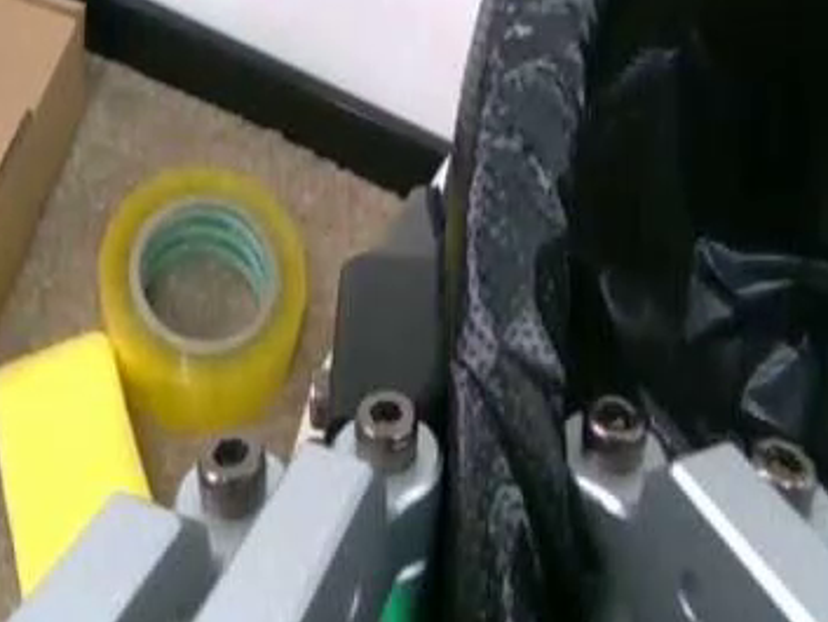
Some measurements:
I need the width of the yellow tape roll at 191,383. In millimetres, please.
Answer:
118 mm or so.
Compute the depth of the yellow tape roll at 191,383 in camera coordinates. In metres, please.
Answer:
It's about 0.425 m away.
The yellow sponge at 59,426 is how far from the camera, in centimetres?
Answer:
Approximately 39.8 cm.
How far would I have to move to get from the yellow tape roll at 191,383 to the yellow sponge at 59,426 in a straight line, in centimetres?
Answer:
That's roughly 6.9 cm.
